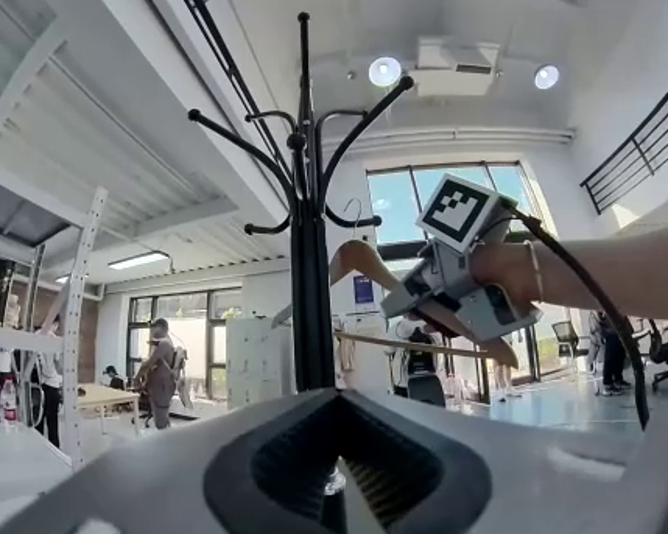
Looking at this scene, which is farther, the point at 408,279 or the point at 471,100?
the point at 471,100

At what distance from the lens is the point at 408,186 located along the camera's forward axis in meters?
4.200

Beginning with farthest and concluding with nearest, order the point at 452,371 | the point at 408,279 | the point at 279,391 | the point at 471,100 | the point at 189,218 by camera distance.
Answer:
the point at 471,100, the point at 452,371, the point at 279,391, the point at 189,218, the point at 408,279

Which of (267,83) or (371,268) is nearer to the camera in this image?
(371,268)

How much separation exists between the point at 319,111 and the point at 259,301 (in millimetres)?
3897

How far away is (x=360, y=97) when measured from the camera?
3.983m

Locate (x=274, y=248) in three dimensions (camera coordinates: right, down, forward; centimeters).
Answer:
(-89.3, -28.4, 346.8)

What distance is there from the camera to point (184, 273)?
12.886 feet

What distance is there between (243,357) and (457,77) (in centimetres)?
550.5

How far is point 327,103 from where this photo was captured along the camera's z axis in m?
4.106

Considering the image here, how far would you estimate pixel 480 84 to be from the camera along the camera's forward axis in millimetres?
3071

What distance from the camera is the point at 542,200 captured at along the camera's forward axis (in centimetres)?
357.8

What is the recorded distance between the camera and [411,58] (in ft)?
10.002

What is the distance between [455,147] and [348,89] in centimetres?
233.6

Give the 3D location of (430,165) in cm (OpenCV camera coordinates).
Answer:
(191.4, -201.8, 426.1)

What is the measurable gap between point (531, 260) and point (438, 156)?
4782mm

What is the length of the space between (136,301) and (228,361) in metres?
3.066

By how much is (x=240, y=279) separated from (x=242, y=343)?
1225 mm

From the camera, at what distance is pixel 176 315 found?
3900mm

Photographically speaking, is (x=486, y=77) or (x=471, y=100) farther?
(x=471, y=100)

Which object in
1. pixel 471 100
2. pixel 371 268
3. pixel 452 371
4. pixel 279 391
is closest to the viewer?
pixel 371 268

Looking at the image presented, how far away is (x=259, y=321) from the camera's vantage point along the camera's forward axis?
3.134 m

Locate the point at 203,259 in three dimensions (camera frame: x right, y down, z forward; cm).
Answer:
(-212.2, -13.0, 351.7)
